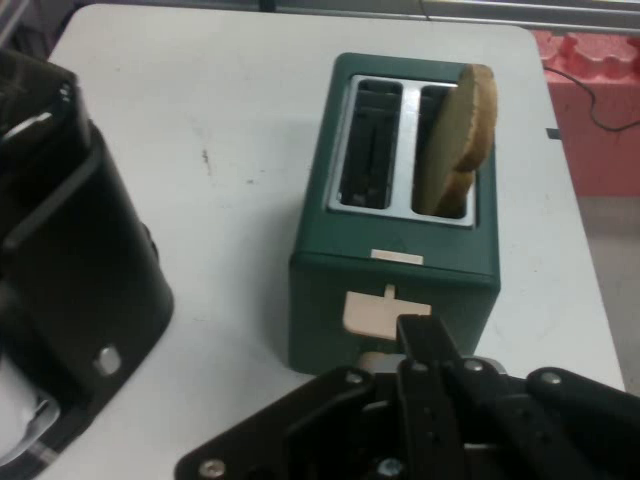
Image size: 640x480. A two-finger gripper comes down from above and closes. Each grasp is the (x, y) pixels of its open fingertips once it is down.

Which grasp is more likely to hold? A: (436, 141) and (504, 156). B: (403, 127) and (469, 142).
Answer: A

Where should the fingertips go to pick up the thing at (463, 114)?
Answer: [[438, 118], [502, 125]]

